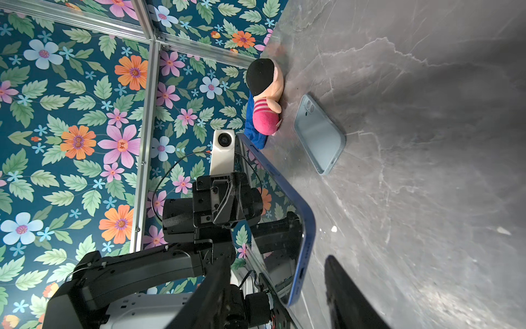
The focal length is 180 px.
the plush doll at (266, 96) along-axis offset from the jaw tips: 423 millimetres.
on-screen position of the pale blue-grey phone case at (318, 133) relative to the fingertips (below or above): Above.
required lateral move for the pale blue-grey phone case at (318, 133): Right.
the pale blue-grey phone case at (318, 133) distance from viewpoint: 329 millimetres.
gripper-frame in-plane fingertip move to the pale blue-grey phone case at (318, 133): Right by 83 millimetres, down by 23 millimetres.
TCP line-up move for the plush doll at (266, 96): Left by 15 millimetres, up by 10 millimetres.
